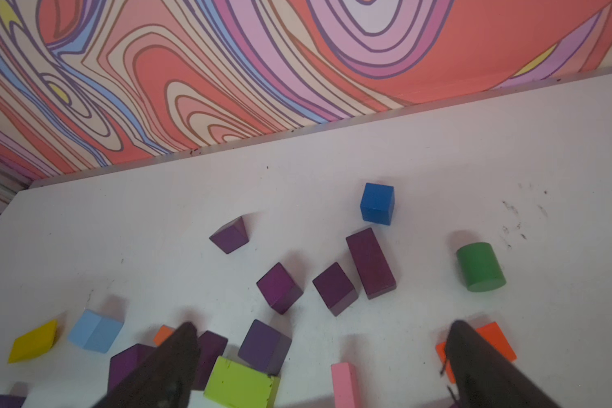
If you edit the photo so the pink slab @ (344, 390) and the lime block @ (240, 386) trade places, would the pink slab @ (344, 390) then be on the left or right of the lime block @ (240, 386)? left
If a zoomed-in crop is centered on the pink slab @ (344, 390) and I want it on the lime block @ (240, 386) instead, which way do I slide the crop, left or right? left
